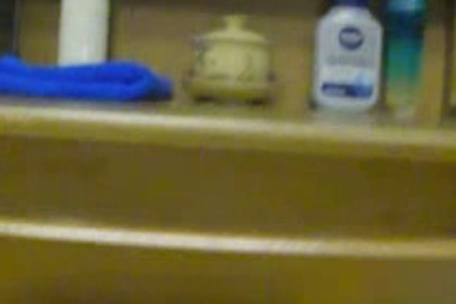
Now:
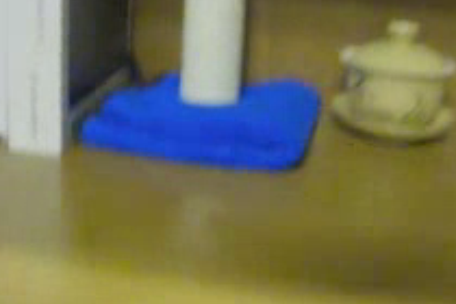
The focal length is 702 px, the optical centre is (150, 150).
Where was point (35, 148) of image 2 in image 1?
out of view
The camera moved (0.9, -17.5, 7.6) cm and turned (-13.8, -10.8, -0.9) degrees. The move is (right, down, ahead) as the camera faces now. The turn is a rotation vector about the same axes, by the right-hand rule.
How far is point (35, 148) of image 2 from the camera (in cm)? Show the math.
Same point in image 1: out of view, so can't triangulate
Estimated depth ≈ 42.7 cm
